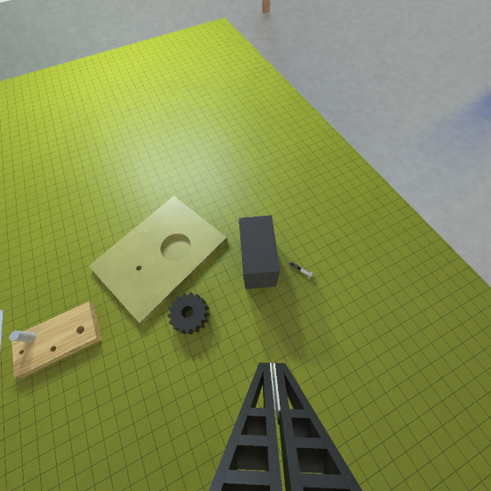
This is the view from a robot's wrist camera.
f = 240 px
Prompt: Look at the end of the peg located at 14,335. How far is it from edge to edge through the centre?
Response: 1.1 centimetres

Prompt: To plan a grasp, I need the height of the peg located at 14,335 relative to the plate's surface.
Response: 2.4 centimetres

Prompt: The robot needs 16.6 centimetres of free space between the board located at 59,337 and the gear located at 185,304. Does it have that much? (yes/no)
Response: no

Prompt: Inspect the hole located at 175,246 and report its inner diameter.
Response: 4.4 centimetres

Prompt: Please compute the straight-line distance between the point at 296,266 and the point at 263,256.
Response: 7.4 centimetres

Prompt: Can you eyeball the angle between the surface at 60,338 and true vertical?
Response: 90°

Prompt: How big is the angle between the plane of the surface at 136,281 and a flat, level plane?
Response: 0°

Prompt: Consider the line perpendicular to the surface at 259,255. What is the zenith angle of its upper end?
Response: 0°

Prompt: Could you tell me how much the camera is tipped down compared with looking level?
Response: 64°

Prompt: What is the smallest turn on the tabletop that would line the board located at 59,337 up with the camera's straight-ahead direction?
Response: 68°

